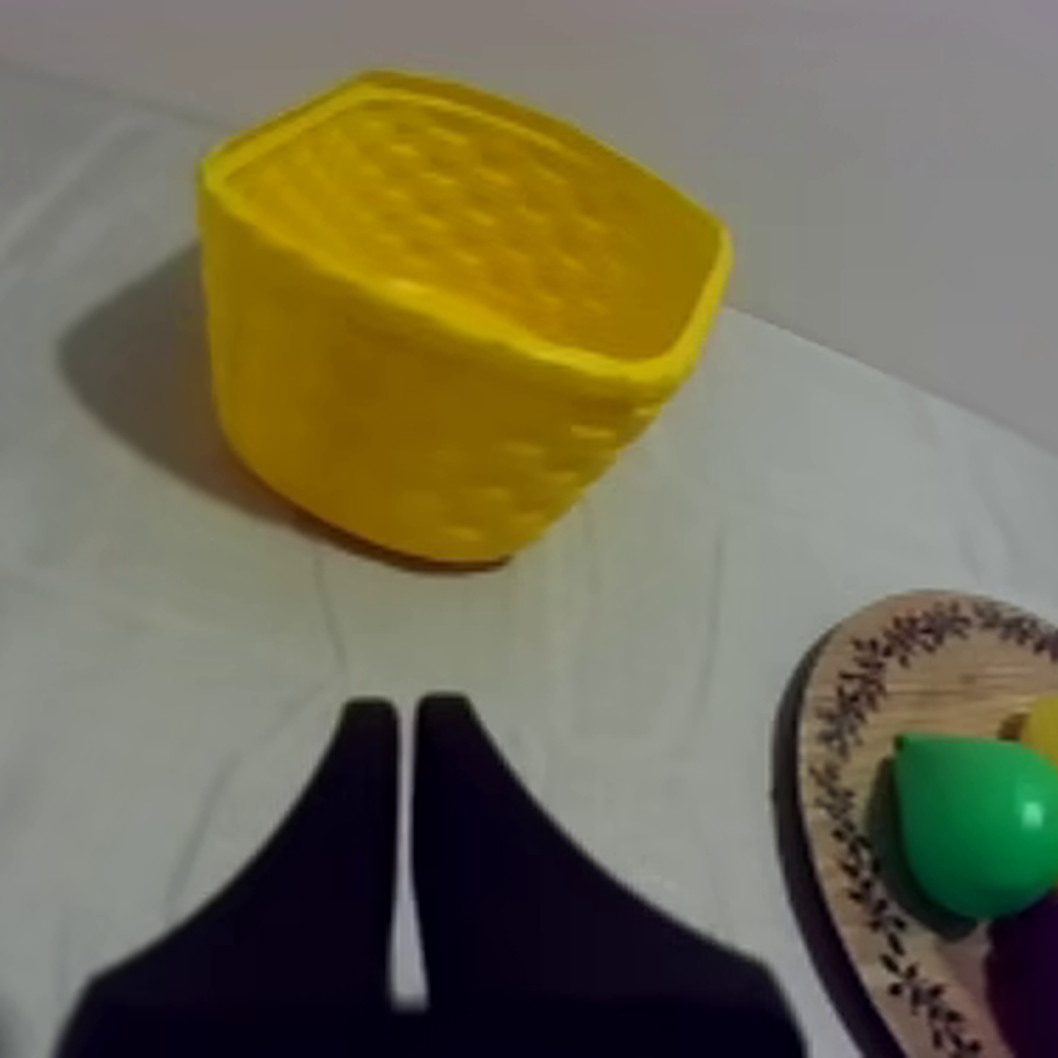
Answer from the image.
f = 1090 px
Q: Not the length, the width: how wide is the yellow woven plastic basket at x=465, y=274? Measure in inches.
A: 6.9 in
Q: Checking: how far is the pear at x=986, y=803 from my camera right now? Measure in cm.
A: 34.4 cm
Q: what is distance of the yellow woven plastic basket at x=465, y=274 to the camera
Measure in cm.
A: 55.8 cm
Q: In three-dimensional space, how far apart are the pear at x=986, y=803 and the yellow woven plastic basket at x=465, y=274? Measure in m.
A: 0.363 m
